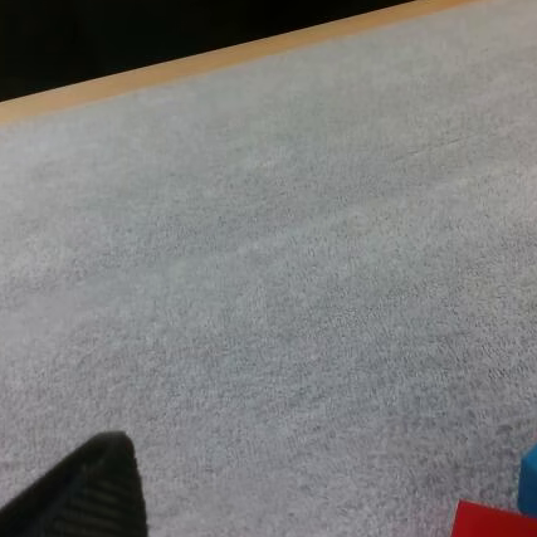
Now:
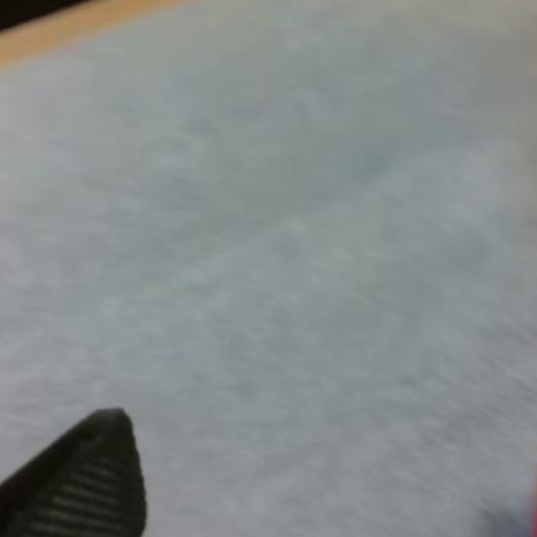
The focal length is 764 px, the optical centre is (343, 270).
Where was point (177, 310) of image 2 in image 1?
[247, 262]
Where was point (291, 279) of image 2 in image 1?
[350, 242]
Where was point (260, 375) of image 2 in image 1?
[311, 313]
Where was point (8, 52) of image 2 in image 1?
[140, 77]
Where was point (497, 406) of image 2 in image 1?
[528, 345]
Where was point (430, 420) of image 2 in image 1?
[463, 355]
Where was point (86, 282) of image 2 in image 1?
[173, 239]
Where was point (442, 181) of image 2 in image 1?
[499, 168]
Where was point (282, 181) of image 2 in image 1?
[354, 169]
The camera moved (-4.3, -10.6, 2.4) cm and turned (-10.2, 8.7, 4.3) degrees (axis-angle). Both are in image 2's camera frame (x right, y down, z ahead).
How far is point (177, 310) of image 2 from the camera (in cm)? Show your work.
In image 1: (247, 262)
Lens distortion: small
Without the rotation = (247, 262) rotated by (10.2, -8.7, -4.3) degrees = (117, 134)
Parallax in y = 134 - 310 = -176 px
Pixels from centre = 134 - 270 = -136 px
Depth = (focal length × move down - pixels from centre × move ahead) / parallax = (764 × (-10.6) - (-136) × 2.4) / (-176) = (-8098.4 - (-326.4)) / (-176) = -7772 / (-176) = 44.2 cm
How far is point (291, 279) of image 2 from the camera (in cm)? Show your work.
In image 1: (350, 242)
Lens distortion: small
Without the rotation = (350, 242) rotated by (10.2, -8.7, -4.3) degrees = (224, 106)
Parallax in y = 106 - 279 = -173 px
Pixels from centre = 106 - 270 = -164 px
Depth = (focal length × move down - pixels from centre × move ahead) / parallax = (764 × (-10.6) - (-164) × 2.4) / (-173) = (-8098.4 - (-393.6)) / (-173) = -7704.8 / (-173) = 44.5 cm
